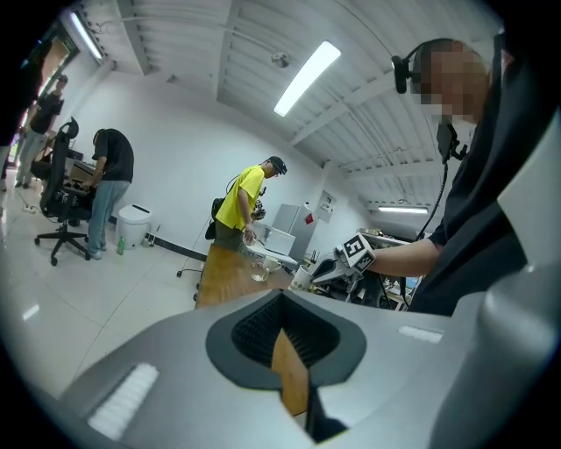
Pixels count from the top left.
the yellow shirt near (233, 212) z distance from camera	1.08 m
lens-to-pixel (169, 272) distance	1.35 m
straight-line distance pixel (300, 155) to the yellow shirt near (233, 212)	2.17 m
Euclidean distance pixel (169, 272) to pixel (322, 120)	3.02 m
